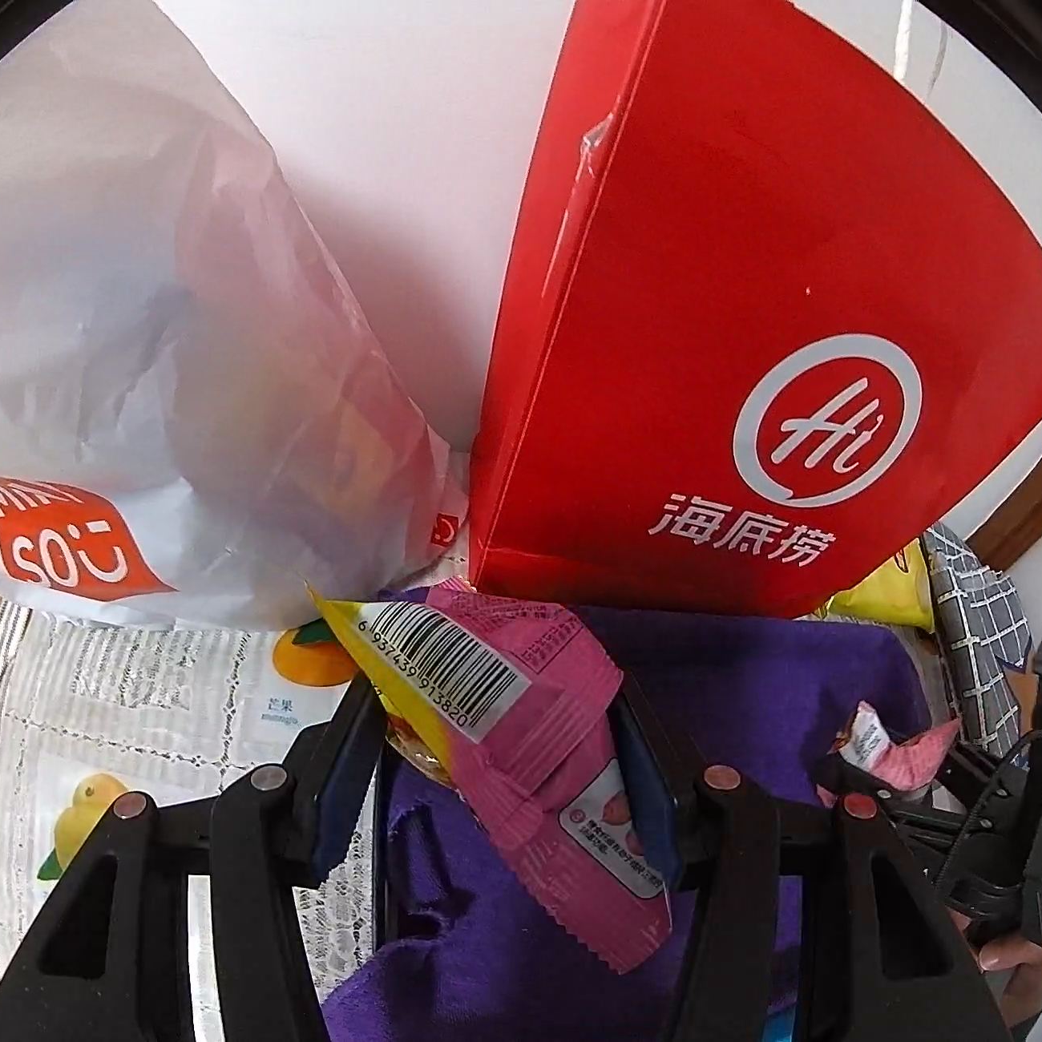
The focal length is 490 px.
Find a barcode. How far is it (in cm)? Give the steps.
Position in the image: (464, 678)
Edge pixels: (413, 684), (462, 627)
Apparent size = √((462 - 413)² + (684 - 627)²) = 75 px
True size ≈ 1.5 cm
Distance from the camera = focal length × true size / apparent size = 490 × 1.5 / 75 = 9.8 cm
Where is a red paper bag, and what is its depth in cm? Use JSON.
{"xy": [781, 323], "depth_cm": 11.2}
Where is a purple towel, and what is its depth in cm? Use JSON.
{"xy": [763, 692], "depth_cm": 24.6}
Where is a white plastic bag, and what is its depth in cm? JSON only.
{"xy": [131, 389], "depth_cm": 7.9}
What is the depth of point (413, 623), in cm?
10.2
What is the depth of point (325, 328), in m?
0.14
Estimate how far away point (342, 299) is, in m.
0.15
